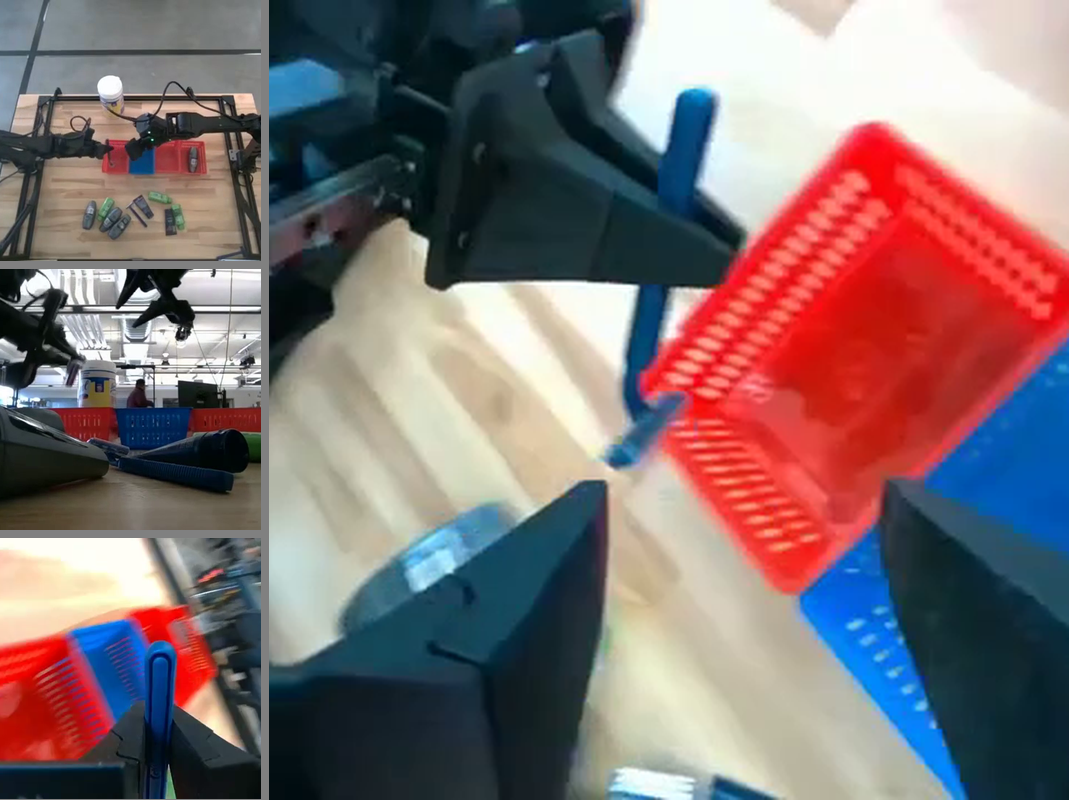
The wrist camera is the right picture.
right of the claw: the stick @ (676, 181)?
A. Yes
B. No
B.
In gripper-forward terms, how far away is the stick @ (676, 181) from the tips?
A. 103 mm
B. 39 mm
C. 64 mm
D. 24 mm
A.
